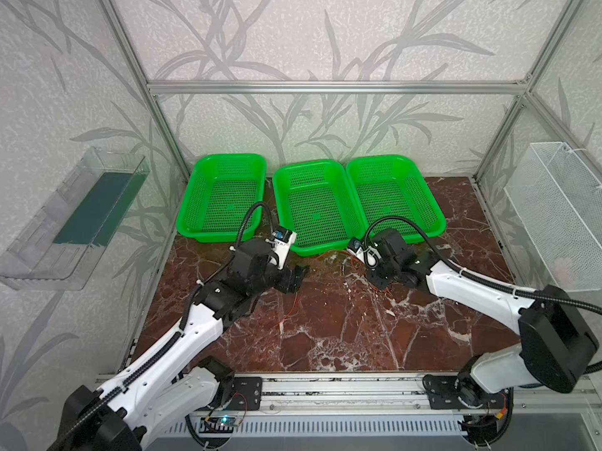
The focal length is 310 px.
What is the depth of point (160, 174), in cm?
108.6
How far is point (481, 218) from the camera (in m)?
1.119
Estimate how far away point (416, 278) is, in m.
0.622
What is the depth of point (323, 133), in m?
1.134
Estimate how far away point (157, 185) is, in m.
1.071
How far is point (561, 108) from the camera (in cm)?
87.1
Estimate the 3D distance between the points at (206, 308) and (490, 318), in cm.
48.8
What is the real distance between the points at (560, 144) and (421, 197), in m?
0.416
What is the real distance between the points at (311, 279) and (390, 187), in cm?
49.0
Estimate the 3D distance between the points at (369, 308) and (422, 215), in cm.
38.8
